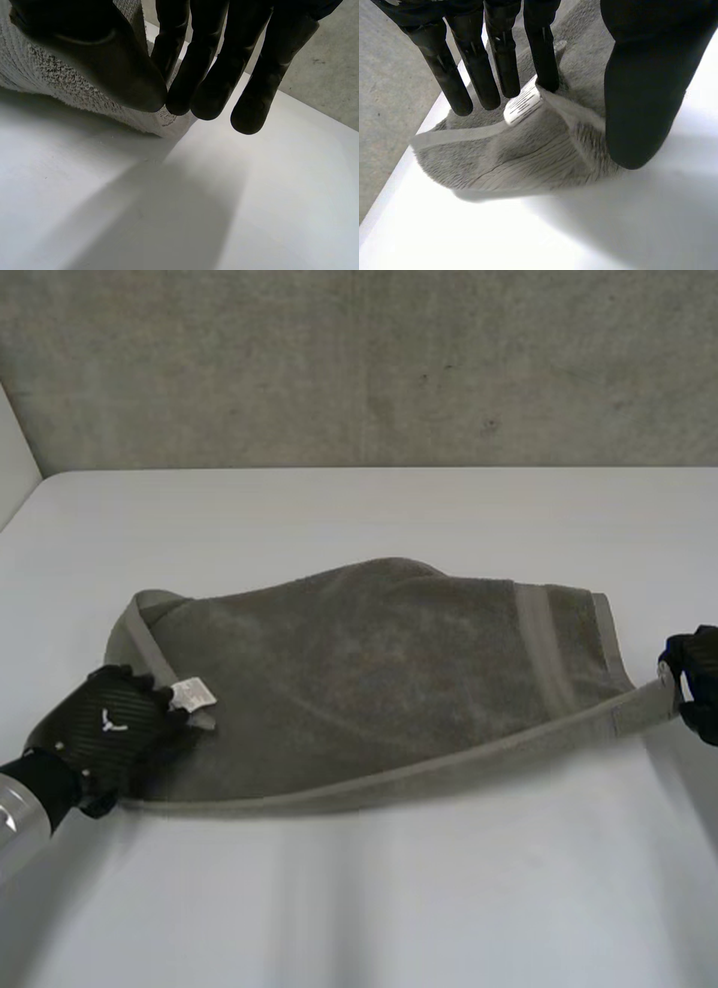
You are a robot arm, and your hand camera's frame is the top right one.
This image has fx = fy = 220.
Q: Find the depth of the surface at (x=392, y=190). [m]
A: 0.519 meters
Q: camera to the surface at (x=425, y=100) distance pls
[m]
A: 0.640 meters
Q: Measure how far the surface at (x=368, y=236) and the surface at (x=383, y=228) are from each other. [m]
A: 0.072 meters
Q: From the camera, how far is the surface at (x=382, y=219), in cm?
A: 46.3 centimeters
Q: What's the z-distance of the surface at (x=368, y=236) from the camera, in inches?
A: 18.5 inches
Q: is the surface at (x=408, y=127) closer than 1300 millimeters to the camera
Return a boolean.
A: true
